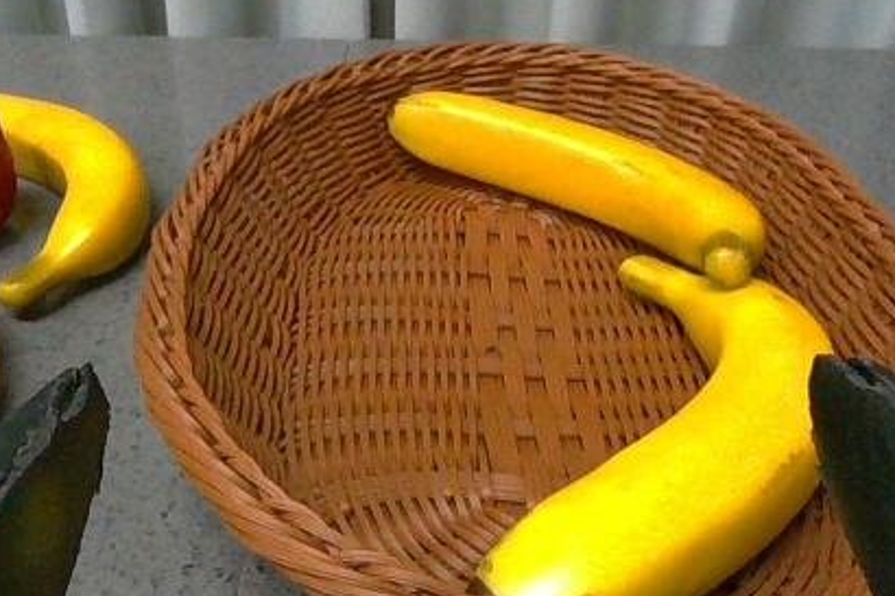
Viewed in portrait after an anticlockwise quarter-turn, does the curved banana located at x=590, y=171 lie toward the top or bottom?
Options: top | bottom
top
To drop the curved banana out of the shot soonest, which way should the camera pan, left or right?
Options: right | left
left
